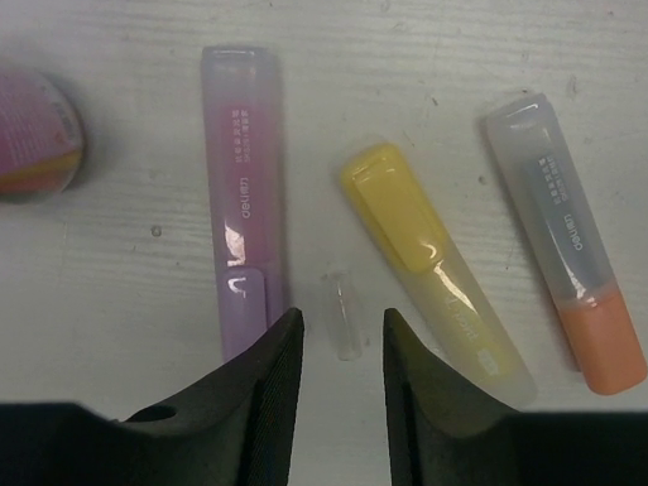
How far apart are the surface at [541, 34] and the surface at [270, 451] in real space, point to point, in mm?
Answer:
159 mm.
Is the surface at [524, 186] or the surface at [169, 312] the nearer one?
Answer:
The surface at [524, 186].
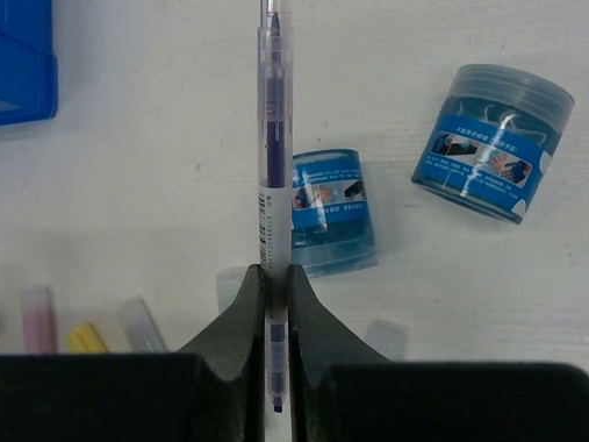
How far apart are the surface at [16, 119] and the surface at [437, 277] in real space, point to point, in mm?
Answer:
366 mm.
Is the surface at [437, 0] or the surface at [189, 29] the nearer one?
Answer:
The surface at [437, 0].
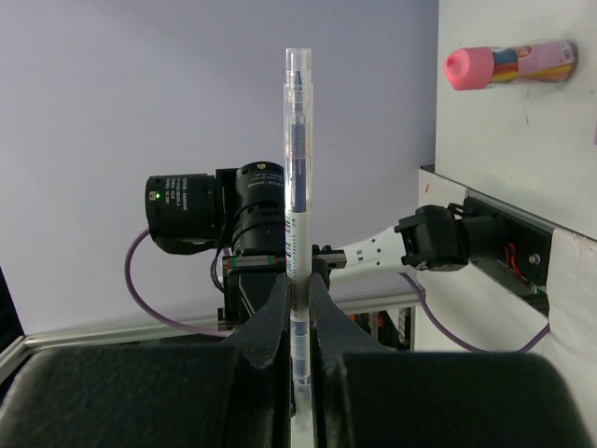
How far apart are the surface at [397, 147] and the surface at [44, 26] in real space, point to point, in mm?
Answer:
683 mm.
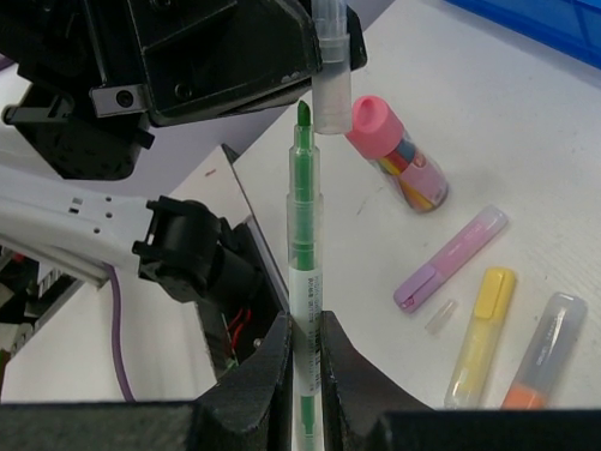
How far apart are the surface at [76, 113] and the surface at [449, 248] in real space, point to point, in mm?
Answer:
296 mm.
